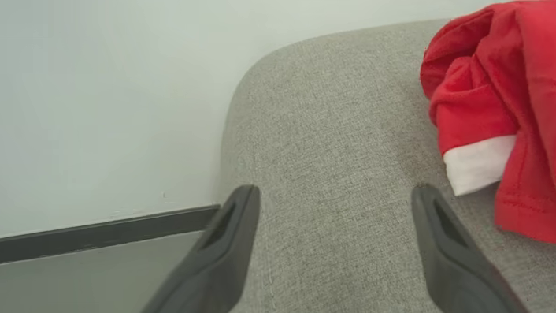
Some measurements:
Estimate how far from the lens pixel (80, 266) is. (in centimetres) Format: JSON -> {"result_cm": 62.0}
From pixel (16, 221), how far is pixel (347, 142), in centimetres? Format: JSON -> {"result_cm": 56.4}
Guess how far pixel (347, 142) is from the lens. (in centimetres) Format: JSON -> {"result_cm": 22.9}
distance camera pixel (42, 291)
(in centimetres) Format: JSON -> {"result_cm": 59.5}
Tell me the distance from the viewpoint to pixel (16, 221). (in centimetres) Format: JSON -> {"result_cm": 60.6}
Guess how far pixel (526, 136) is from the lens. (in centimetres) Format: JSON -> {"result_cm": 13.6}
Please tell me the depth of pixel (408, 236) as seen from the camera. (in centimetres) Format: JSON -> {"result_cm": 16.8}
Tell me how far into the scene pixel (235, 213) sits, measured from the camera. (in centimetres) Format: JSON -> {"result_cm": 10.3}
